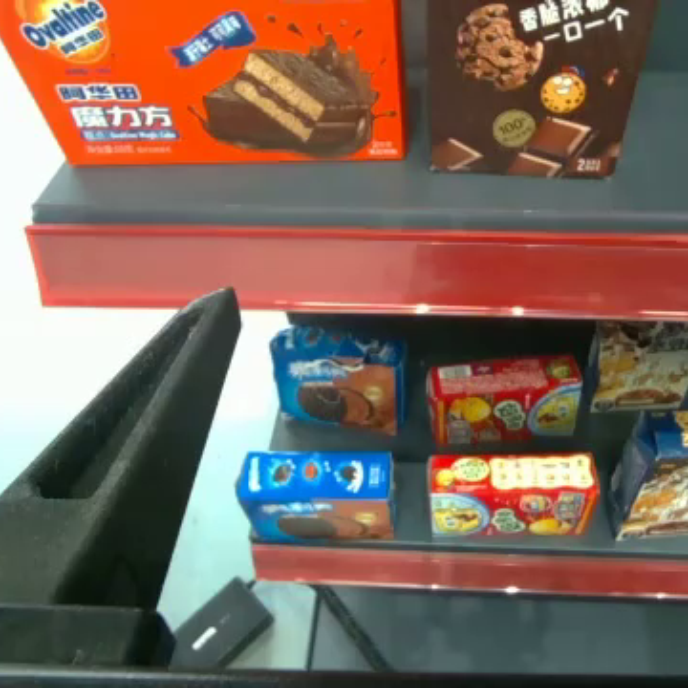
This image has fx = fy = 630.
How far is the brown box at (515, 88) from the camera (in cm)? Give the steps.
Actual span: about 5.9 cm
Opposite edges: (430, 88), (635, 88)
Apparent span = 635 - 430 = 205 px
Distance from the camera = focal length * actual span / apparent span = 630 * 5.9 / 205 = 18.1 cm
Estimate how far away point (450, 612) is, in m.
0.67
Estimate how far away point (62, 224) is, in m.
0.20
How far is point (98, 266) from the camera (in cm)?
20.4
